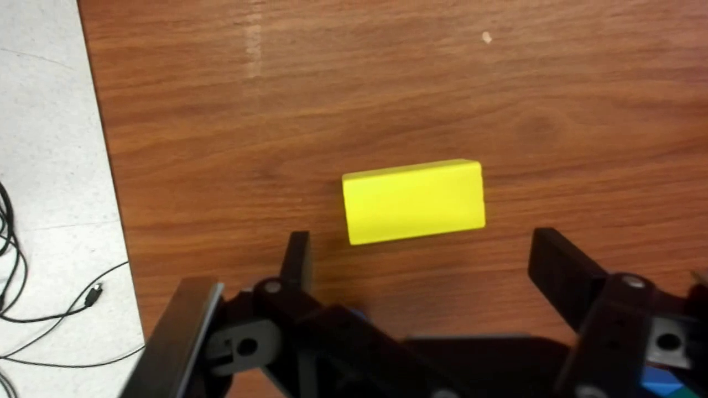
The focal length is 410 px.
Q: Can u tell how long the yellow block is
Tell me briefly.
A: 0.059 m or so.
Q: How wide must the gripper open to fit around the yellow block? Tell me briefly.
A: Looks like 0.032 m.
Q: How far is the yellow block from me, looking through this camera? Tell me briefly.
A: Depth: 0.177 m.
